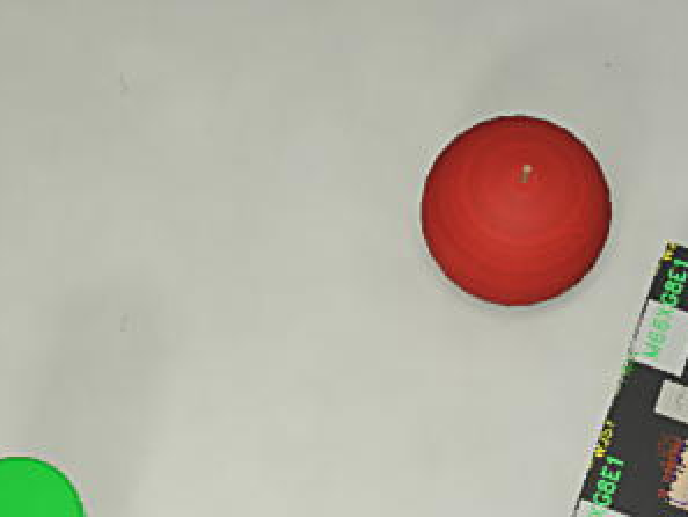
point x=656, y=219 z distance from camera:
80.4 centimetres
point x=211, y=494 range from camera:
76.7 centimetres
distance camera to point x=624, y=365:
78.4 centimetres
